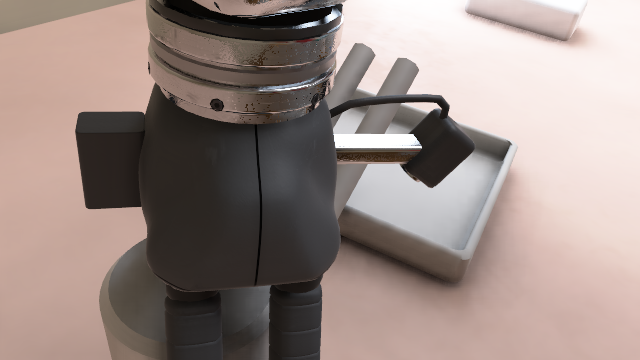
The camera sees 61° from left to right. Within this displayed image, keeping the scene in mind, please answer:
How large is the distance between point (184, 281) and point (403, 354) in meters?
0.23

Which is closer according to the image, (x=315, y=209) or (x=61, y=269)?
(x=315, y=209)

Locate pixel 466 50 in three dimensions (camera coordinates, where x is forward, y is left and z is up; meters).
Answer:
(0.875, -0.235, 0.208)

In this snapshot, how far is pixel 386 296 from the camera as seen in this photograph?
405 millimetres

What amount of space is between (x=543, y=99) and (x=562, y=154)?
0.15 metres

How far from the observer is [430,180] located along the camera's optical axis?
0.705 feet

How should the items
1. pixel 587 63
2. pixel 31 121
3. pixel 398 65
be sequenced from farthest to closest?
pixel 587 63, pixel 31 121, pixel 398 65

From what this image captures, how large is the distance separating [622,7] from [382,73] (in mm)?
843

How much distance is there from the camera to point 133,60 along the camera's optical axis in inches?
26.61

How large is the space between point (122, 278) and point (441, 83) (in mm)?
605

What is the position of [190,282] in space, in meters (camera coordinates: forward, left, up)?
(0.168, 0.040, -0.032)

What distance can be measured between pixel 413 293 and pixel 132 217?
0.23 meters

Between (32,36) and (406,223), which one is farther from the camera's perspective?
(32,36)

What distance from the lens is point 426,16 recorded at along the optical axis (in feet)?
3.27

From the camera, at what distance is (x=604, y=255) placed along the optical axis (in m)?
0.48

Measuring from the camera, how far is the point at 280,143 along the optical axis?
0.537ft

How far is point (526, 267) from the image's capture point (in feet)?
1.49

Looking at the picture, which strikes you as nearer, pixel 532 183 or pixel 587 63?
pixel 532 183

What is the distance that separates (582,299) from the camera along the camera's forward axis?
0.43 metres

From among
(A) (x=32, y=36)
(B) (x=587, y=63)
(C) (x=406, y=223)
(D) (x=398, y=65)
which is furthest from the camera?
(B) (x=587, y=63)

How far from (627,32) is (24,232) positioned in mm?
1135

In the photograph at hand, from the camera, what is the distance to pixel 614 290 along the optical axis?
1.462 feet

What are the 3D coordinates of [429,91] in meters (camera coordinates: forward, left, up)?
(0.722, -0.145, 0.117)
